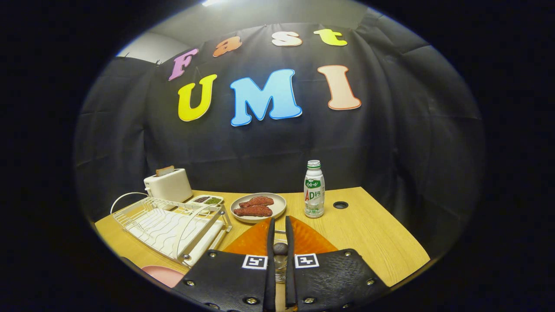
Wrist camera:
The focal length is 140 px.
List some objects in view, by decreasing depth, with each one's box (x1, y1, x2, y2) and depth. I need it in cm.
1. colorful foam letter: [178, 74, 217, 122]; 67.1 cm
2. colorful foam letter: [230, 69, 302, 127]; 59.0 cm
3. colorful foam letter: [317, 65, 361, 110]; 55.8 cm
4. brown cooked meat: [239, 196, 274, 208]; 51.1 cm
5. white toaster: [144, 169, 193, 202]; 49.4 cm
6. white round plate: [230, 192, 287, 224]; 46.7 cm
7. brown cooked meat: [234, 205, 273, 217]; 43.6 cm
8. white green bottle: [304, 160, 325, 218]; 37.2 cm

